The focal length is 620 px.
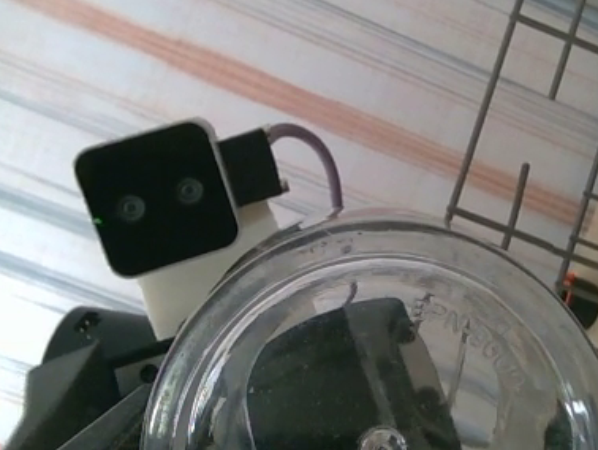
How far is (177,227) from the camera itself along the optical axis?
0.196 metres

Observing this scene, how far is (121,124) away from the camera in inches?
29.17

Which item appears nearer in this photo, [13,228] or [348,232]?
[348,232]

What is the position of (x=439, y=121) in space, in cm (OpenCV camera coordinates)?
(16.9, -12.4, 73.3)

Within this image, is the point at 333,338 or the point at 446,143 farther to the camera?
the point at 446,143

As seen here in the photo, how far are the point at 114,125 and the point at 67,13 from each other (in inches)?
5.33

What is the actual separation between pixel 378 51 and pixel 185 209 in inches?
22.90

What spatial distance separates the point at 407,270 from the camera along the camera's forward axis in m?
0.083

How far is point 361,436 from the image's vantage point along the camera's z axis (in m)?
0.082

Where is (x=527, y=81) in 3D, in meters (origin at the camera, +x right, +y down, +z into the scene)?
(0.276, -0.173, 0.723)

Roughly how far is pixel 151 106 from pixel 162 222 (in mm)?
574

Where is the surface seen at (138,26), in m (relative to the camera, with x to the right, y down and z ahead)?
(-0.182, -0.227, 0.729)

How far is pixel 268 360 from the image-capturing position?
0.086 m

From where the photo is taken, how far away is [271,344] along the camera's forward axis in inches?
3.41

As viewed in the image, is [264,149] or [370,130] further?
[370,130]

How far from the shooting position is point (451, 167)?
2.421 ft

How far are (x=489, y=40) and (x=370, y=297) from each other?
0.710m

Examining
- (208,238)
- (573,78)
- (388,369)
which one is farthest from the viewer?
(573,78)

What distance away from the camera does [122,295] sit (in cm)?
75.8

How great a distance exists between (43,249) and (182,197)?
619mm

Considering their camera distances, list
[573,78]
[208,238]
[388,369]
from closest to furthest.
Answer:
[388,369], [208,238], [573,78]

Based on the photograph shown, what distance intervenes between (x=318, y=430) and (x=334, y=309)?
16 millimetres

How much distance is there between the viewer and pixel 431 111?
28.81 inches
